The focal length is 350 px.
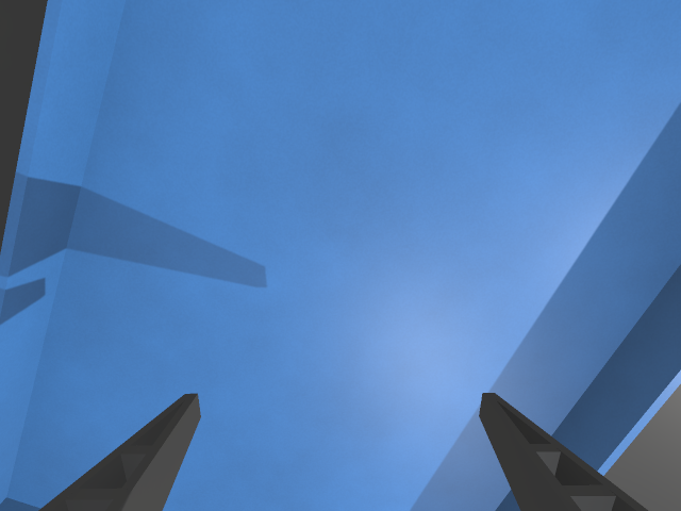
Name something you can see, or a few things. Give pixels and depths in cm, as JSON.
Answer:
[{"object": "tray", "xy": [341, 243], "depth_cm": 13.0}]

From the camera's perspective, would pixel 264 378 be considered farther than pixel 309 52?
Yes

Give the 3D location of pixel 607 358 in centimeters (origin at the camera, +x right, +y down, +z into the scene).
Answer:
(10.7, 4.1, 14.2)

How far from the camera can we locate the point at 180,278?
0.13 meters

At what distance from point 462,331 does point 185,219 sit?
11.3cm

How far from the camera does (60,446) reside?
6.17 inches

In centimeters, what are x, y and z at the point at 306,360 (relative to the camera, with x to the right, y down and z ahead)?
(-1.4, 4.3, 14.4)

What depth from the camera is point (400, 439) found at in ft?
0.51

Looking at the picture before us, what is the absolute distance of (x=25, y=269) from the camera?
0.380ft

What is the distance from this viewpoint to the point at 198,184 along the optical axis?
0.12 m

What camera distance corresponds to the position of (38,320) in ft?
0.44

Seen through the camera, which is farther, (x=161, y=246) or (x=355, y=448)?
(x=355, y=448)

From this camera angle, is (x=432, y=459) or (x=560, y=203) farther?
(x=432, y=459)

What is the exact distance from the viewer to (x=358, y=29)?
0.11 meters

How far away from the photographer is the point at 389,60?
11.3cm

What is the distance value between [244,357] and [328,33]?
121mm

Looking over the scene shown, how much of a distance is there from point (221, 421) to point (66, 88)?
132mm
